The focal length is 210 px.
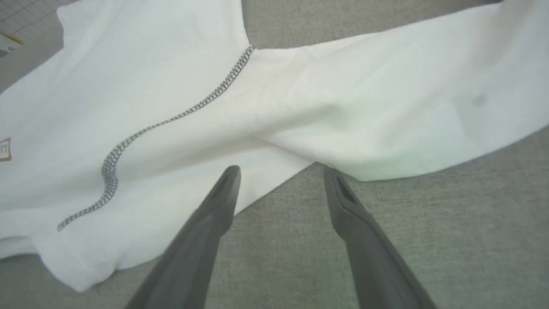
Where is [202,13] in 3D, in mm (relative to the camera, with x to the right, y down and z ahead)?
(-55, -107, 158)

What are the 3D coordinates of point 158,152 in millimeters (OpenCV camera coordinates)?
(-68, -1, 122)

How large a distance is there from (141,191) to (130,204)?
1.1cm

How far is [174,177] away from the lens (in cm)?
13.3

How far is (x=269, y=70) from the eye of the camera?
0.445 feet

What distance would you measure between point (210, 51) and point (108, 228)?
13.7cm

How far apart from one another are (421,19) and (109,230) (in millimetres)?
240

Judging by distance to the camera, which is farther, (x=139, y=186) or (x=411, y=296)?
(x=139, y=186)

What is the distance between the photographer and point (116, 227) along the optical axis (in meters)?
0.129

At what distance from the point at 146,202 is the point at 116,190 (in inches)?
0.89

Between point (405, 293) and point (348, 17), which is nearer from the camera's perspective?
point (405, 293)

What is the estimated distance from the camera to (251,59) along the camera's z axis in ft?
0.464

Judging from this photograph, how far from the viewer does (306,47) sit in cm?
13.7

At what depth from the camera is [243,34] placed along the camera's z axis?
0.153m

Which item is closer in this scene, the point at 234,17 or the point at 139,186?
the point at 139,186

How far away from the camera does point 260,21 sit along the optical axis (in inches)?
6.28

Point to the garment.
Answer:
(171,86)

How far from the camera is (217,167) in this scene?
0.132 meters
